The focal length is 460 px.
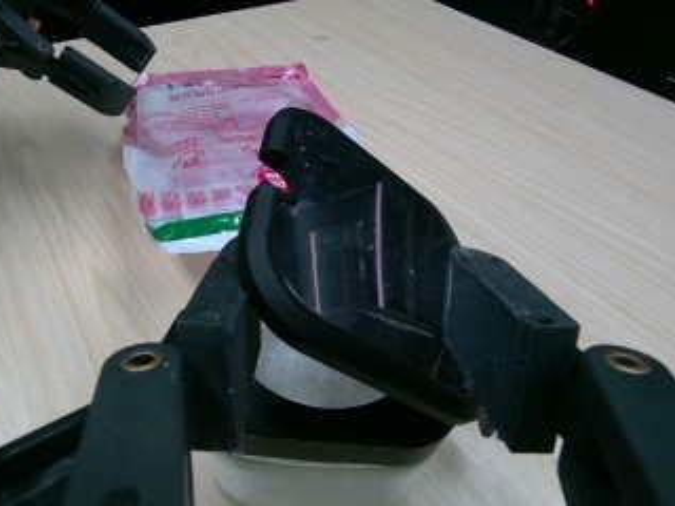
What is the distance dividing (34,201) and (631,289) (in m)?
0.365

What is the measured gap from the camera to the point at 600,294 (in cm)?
27.0

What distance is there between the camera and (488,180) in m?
0.339

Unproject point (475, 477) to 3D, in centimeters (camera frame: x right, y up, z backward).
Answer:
(5.6, -9.2, -19.0)

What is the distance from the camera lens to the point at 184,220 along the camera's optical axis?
0.220 metres

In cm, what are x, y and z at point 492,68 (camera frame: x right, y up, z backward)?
(16.0, 19.1, -48.1)

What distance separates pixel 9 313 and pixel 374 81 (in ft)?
1.146

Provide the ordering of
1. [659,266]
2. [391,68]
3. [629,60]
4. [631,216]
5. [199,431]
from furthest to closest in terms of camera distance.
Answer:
[629,60]
[391,68]
[631,216]
[659,266]
[199,431]

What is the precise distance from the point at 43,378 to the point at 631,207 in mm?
377

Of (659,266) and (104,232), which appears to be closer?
(104,232)

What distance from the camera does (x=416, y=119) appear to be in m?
0.391

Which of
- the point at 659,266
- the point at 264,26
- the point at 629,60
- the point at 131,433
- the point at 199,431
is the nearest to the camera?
the point at 131,433

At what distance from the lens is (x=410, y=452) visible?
0.406 ft

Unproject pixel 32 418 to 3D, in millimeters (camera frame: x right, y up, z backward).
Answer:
(-128, -70, -185)

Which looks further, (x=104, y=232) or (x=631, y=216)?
(x=631, y=216)

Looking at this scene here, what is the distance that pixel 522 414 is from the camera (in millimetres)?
76

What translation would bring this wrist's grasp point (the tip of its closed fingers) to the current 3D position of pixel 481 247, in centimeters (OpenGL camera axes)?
(8.6, 1.0, -17.4)

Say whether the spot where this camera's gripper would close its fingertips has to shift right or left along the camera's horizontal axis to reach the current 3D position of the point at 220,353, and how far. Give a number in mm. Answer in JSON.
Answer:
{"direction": "left", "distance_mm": 21}

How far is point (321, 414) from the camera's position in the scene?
0.122 m

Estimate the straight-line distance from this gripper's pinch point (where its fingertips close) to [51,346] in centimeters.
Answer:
17.2

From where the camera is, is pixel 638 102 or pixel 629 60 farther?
pixel 629 60

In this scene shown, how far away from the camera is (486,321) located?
8.5 centimetres

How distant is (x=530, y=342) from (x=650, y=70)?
78.26 inches

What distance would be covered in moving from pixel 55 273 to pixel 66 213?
0.160ft

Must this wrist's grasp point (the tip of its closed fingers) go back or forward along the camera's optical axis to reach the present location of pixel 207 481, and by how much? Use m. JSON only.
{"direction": "forward", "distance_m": 0.062}

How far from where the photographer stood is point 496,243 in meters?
0.291

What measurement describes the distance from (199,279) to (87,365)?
0.226 feet
